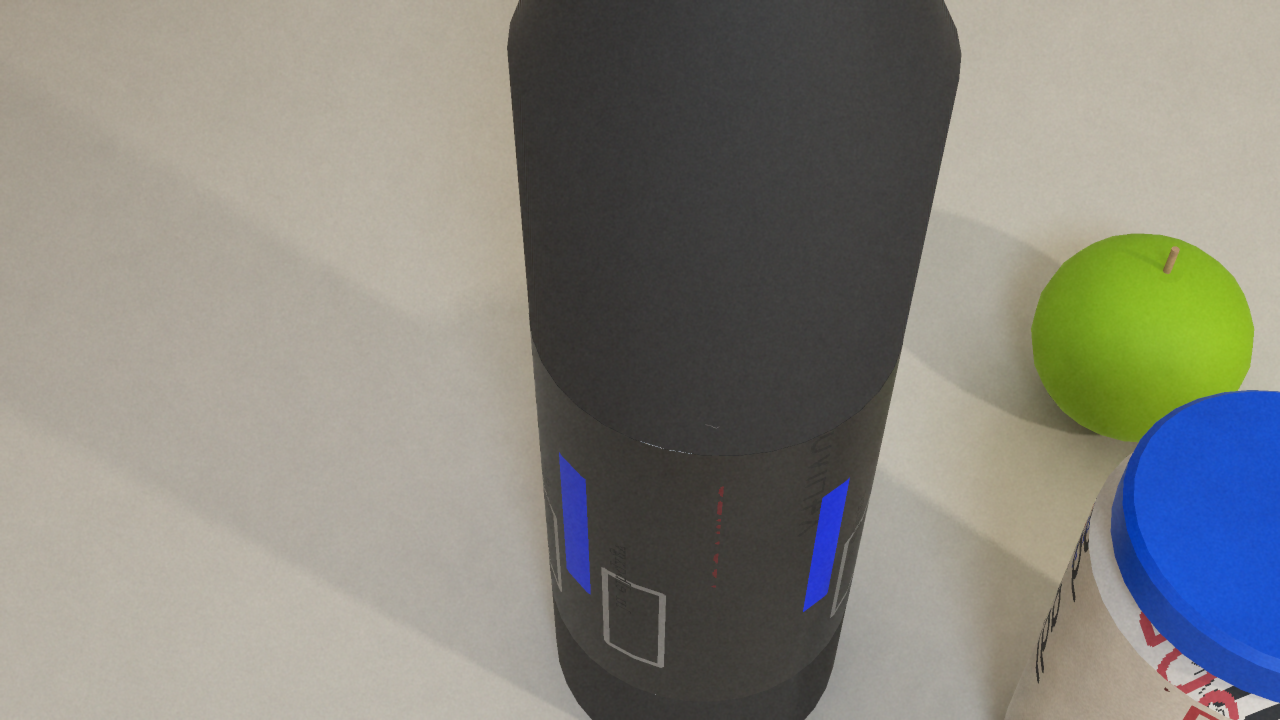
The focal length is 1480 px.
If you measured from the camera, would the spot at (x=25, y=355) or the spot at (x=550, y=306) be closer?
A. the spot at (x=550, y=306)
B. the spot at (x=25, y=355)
A.
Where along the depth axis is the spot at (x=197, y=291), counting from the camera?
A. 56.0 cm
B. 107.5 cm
A.
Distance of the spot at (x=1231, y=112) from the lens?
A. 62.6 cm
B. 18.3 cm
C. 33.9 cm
A.
